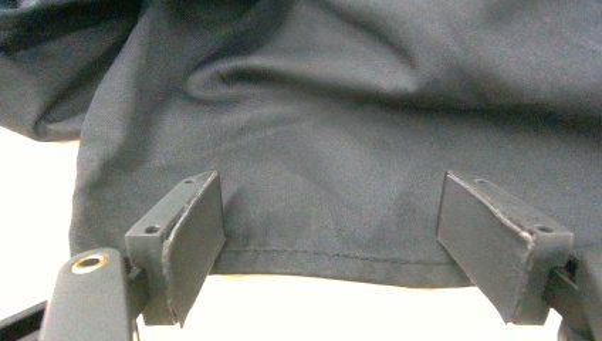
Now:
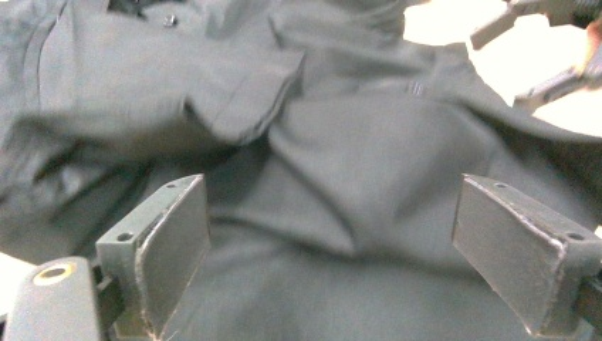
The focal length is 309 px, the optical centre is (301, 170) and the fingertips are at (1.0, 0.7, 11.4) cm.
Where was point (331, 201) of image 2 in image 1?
[381, 31]
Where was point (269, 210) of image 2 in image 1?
[295, 56]
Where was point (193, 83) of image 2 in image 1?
out of view
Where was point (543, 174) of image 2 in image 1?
out of view
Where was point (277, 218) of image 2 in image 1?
[306, 62]
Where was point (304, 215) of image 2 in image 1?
[342, 55]
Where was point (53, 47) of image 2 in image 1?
out of view
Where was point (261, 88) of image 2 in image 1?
out of view
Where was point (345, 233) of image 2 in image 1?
[402, 68]
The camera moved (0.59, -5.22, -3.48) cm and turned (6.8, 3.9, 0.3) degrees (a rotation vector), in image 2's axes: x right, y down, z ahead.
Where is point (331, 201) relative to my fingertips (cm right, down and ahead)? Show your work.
Same point in image 1: (381, 31)
Lens distortion: small
Corrected for the turn = (381, 31) rotated by (-6.8, -3.9, -0.3) degrees = (355, 74)
Disparity in y = 74 - 201 = -127 px
Pixels from centre = 74 - 170 = -96 px
Depth = (focal length * move down - pixels from centre * move ahead) / disparity = (309 * (-5.22) - (-96) * (-3.48)) / (-127) = (-1612.98 - 334.08) / (-127) = -1947.06 / (-127) = 15.3 cm
Right of the camera = (x - centre x) * depth / focal length = (331 - 301) * 15.3 / 309 = 1.5 cm
Down from the camera = (y - centre y) * depth / focal length = (201 - 170) * 15.3 / 309 = 1.5 cm
From the fingertips = (right, down, depth) - fingertips = (1.5, 1.5, 15.3) - (1.0, 0.7, 11.4) = (0.5, 0.8, 3.9) cm
Would closing now pinch that exact spot? no
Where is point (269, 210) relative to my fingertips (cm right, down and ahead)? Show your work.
Same point in image 1: (295, 56)
Lens distortion: small
Corrected for the turn = (295, 56) rotated by (-6.8, -3.9, -0.3) degrees = (274, 96)
Disparity in y = 96 - 210 = -114 px
Pixels from centre = 96 - 170 = -74 px
Depth = (focal length * move down - pixels from centre * move ahead) / disparity = (309 * (-5.22) - (-74) * (-3.48)) / (-114) = (-1612.98 - 257.52) / (-114) = -1870.5 / (-114) = 16.4 cm
Right of the camera = (x - centre x) * depth / focal length = (269 - 301) * 16.4 / 309 = -1.7 cm
Down from the camera = (y - centre y) * depth / focal length = (210 - 170) * 16.4 / 309 = 2.1 cm
From the fingertips = (right, down, depth) - fingertips = (-1.7, 2.1, 16.4) - (1.0, 0.7, 11.4) = (-2.7, 1.4, 5.0) cm
Would closing now pinch that exact spot? no
